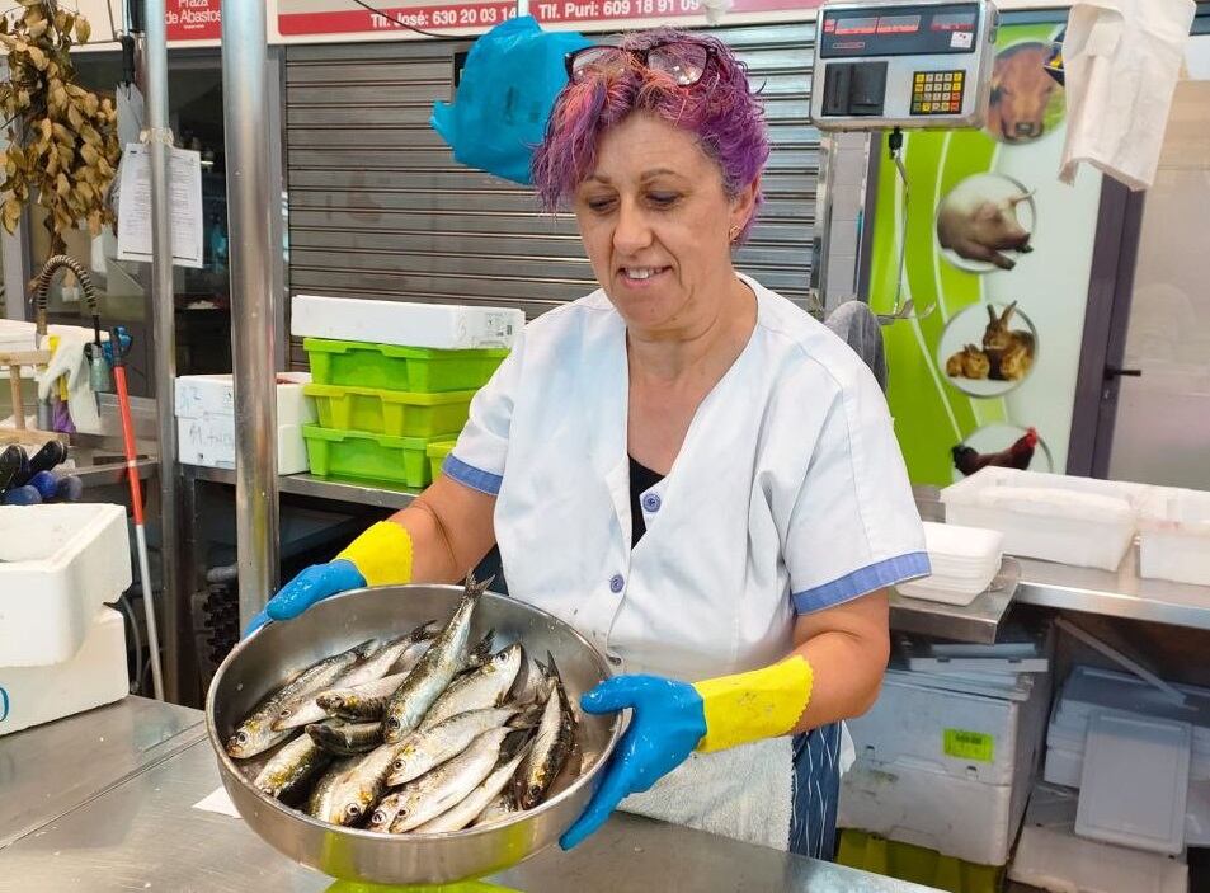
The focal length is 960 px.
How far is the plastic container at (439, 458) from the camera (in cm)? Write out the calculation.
Edges: (454, 440), (432, 480)
Physical size ≈ 14.3 cm
Size in pixels = √((454 − 432)² + (480 − 440)²) = 46 px
Depth = focal length × physical size / size in pixels = 960 × 14.3 / 46 = 298.4 cm
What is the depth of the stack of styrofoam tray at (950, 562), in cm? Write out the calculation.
Edges: (897, 592), (1001, 535)
Physical size ≈ 26.4 cm
Size in pixels = √((1001 − 897)² + (592 − 535)²) = 119 px
Depth = focal length × physical size / size in pixels = 960 × 26.4 / 119 = 213.0 cm
